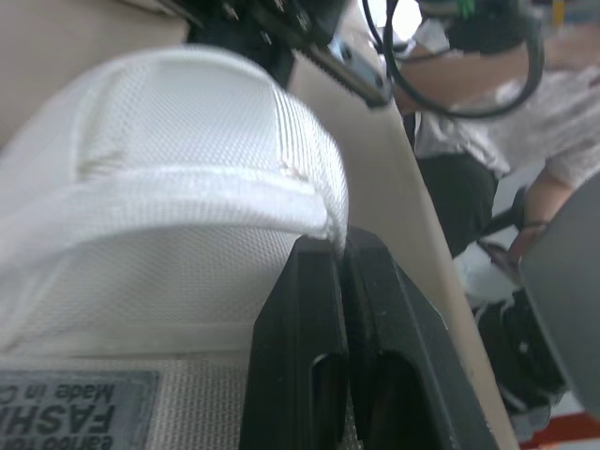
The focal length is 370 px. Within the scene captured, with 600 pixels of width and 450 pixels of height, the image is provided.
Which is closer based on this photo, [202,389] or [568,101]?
[202,389]

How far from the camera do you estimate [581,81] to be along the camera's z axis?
73.2 cm

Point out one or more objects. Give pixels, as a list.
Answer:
- white mesh strap (179, 187)

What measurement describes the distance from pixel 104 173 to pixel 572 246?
0.30 meters

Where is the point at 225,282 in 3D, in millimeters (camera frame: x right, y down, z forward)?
(-19, 15, 92)

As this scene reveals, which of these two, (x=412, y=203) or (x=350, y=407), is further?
(x=412, y=203)

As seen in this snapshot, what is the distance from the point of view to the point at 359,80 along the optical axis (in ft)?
0.49

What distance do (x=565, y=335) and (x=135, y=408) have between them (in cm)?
29.3

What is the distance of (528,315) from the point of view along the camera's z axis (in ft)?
0.99

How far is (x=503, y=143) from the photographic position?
853mm

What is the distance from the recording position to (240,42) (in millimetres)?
124

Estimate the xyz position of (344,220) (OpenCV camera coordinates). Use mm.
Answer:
(9, -1, 79)

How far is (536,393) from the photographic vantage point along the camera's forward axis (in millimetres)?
307

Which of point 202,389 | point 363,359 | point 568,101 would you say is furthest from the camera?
point 568,101

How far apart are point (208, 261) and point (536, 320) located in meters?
0.30

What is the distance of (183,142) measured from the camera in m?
0.08

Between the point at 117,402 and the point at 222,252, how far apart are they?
0.125 feet

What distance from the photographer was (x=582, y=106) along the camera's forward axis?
75.7 cm
